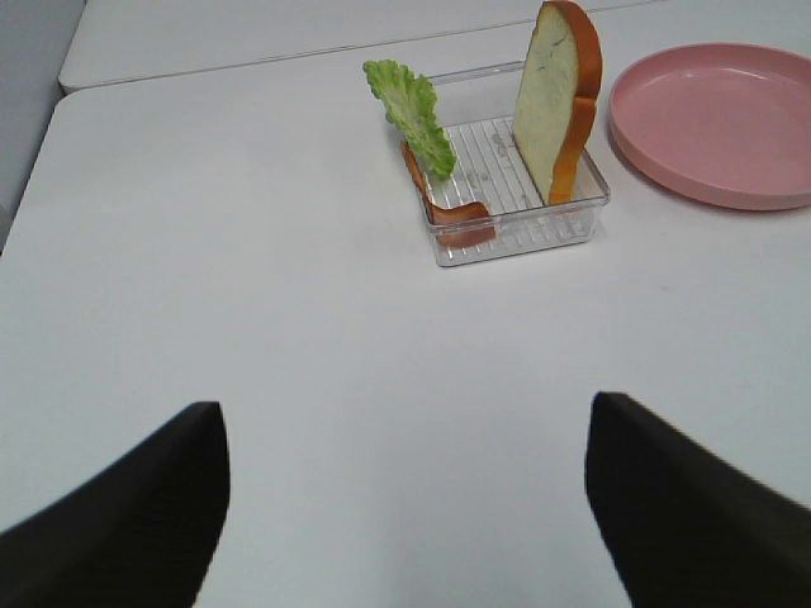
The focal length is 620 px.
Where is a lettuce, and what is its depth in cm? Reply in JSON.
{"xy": [412, 117], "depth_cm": 53.1}
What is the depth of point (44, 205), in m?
0.55
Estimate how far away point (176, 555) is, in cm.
9.6
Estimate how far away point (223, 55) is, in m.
0.70
